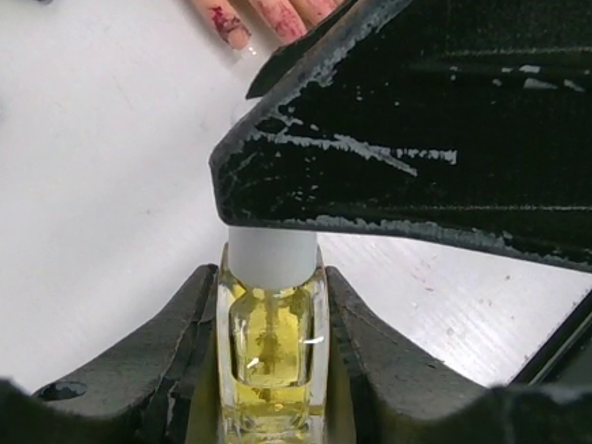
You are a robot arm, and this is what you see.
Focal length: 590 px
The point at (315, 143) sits 8.3 cm from the camera.
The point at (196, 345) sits 9.4 cm from the camera.
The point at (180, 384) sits 7.8 cm from the camera.
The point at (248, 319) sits 11.1 cm from the camera.
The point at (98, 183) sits 32.9 cm from the camera.
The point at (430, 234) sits 8.7 cm from the camera.
